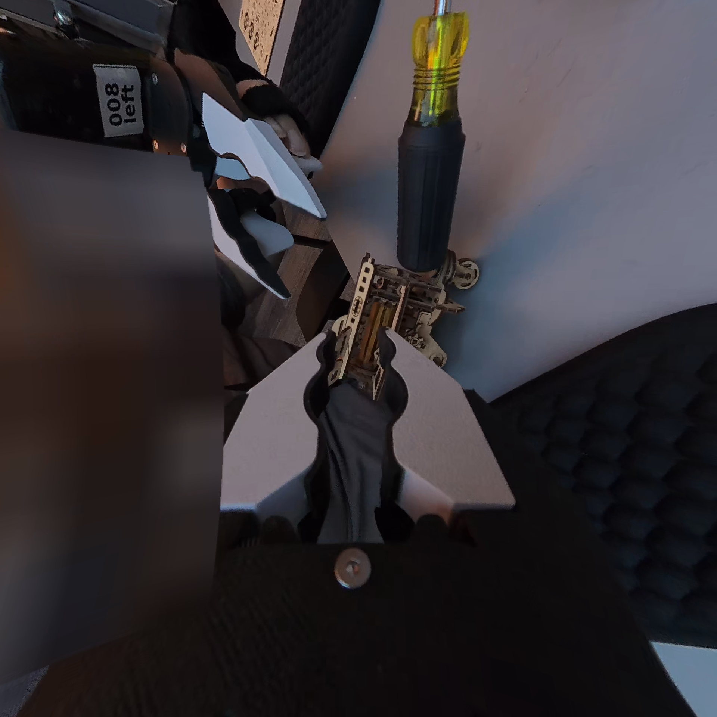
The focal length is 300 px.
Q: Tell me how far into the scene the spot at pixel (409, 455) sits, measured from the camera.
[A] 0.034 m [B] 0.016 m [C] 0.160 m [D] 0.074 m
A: [D] 0.074 m
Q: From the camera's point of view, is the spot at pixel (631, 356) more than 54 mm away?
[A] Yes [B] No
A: [A] Yes
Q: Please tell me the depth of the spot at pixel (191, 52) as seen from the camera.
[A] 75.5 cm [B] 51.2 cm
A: [A] 75.5 cm
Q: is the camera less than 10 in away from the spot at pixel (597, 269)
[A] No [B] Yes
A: [B] Yes
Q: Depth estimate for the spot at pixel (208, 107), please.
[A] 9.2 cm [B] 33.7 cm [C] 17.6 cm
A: [C] 17.6 cm
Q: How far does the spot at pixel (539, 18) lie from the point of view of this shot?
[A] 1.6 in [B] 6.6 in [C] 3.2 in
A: [B] 6.6 in
